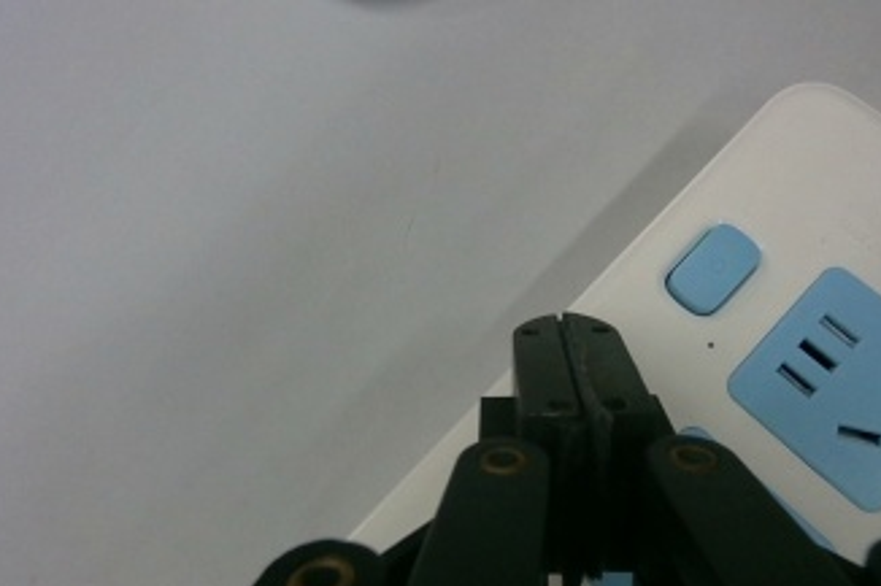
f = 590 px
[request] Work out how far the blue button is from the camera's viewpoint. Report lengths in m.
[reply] Maybe 0.115 m.
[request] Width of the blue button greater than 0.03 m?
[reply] Nope.
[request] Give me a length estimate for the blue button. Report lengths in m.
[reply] 0.019 m or so.
